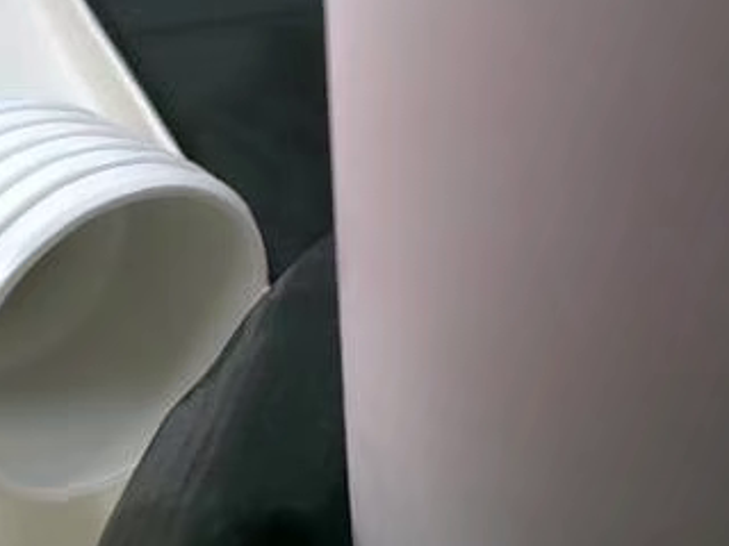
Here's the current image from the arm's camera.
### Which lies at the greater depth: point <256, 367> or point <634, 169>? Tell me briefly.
Point <256, 367>, by depth.

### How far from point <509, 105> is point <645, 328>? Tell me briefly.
Just about 1.5 centimetres.

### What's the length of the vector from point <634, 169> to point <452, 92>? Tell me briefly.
About 1.1 centimetres.

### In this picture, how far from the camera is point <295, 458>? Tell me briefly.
6.0 centimetres, roughly.

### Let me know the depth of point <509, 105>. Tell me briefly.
4.8 centimetres, roughly.

